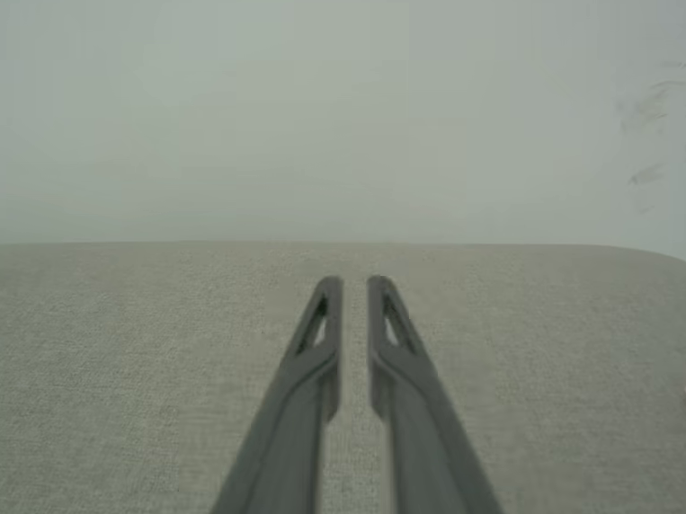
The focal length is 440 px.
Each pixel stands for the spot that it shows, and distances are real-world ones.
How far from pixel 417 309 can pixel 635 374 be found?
0.150m

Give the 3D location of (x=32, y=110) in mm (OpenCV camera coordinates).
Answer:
(-444, -211, 629)

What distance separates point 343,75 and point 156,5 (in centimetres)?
24.8

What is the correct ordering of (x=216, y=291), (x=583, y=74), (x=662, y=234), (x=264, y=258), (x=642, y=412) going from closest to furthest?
(x=642, y=412) → (x=216, y=291) → (x=264, y=258) → (x=583, y=74) → (x=662, y=234)

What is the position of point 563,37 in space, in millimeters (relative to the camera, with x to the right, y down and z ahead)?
(266, -266, 526)

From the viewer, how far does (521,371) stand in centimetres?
27.8

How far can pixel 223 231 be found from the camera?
2.249ft

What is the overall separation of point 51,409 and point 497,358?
0.279 meters

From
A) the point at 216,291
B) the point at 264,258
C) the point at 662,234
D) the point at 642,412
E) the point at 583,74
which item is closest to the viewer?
the point at 642,412

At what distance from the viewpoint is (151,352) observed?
30.2 cm

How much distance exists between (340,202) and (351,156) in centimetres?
7.0

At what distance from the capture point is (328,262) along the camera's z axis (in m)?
0.423

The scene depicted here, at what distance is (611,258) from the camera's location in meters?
0.447

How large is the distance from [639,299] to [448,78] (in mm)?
350

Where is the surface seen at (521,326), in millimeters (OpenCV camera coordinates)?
(131, 51, 320)

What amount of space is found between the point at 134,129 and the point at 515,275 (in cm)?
54.3

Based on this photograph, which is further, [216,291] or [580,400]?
[216,291]

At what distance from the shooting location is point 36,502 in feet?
0.681

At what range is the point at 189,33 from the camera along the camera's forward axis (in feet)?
1.847

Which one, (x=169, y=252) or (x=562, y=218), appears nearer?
(x=169, y=252)

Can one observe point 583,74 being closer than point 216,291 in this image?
No

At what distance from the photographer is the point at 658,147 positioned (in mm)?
574

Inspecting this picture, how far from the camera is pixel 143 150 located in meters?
0.640
